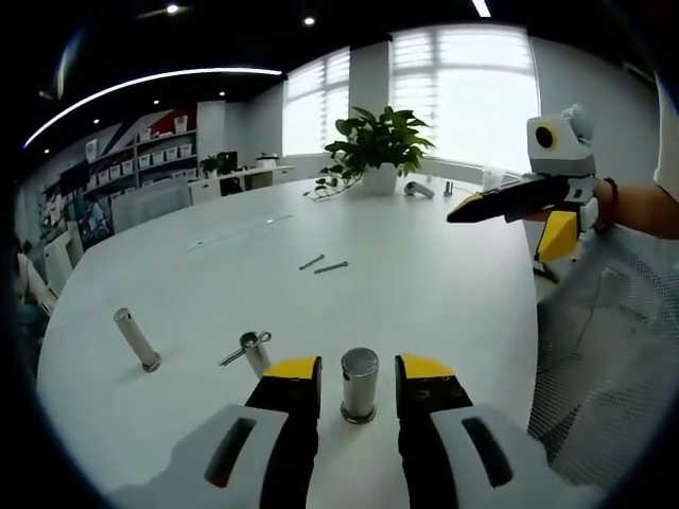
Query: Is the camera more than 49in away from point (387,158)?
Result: nope
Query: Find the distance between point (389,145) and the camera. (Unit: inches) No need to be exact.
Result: I'd say 29in.
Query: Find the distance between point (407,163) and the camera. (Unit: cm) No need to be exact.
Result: Depth: 88cm.
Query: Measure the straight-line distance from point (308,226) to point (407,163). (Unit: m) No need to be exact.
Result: 0.61m
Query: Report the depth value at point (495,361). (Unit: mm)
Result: About 166mm from the camera.
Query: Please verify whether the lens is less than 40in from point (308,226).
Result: yep
